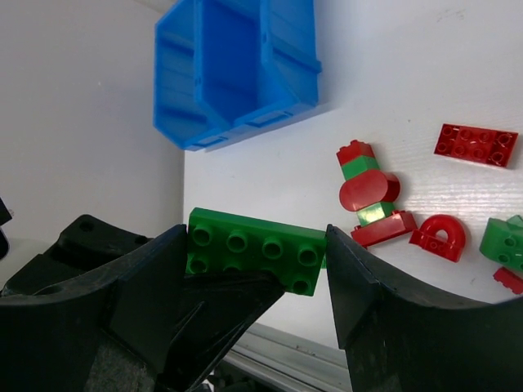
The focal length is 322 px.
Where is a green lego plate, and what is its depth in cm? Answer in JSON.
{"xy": [253, 249], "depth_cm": 14.1}
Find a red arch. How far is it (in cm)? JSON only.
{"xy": [439, 237], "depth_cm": 32.5}
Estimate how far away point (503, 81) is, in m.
0.30
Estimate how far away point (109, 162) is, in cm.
66.3
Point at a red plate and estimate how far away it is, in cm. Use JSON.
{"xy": [476, 144], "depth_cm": 29.5}
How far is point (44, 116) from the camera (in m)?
0.59
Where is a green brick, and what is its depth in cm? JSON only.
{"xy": [503, 241], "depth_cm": 27.1}
